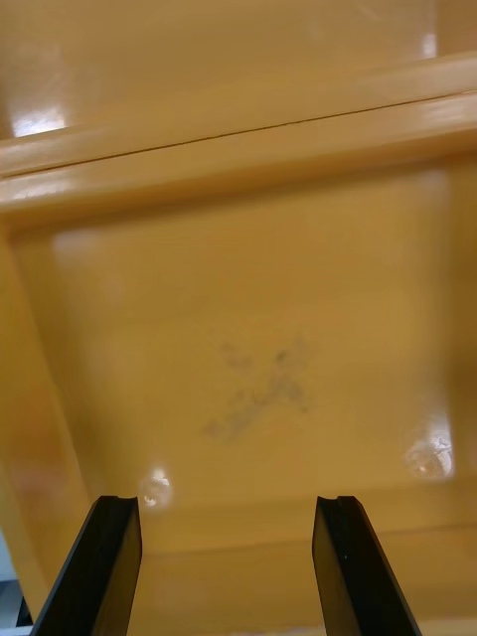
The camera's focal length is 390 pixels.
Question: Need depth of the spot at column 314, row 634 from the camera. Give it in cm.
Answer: The camera is separated from the spot at column 314, row 634 by 24.0 cm.

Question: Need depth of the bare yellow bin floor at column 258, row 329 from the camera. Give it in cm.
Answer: The camera is separated from the bare yellow bin floor at column 258, row 329 by 25.9 cm.

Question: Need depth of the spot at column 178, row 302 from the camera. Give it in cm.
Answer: The camera is separated from the spot at column 178, row 302 by 25.6 cm.

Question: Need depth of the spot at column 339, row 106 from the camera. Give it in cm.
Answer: The camera is separated from the spot at column 339, row 106 by 16.6 cm.

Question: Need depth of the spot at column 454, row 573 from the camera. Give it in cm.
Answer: The camera is separated from the spot at column 454, row 573 by 26.1 cm.

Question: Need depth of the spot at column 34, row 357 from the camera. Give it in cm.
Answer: The camera is separated from the spot at column 34, row 357 by 26.4 cm.

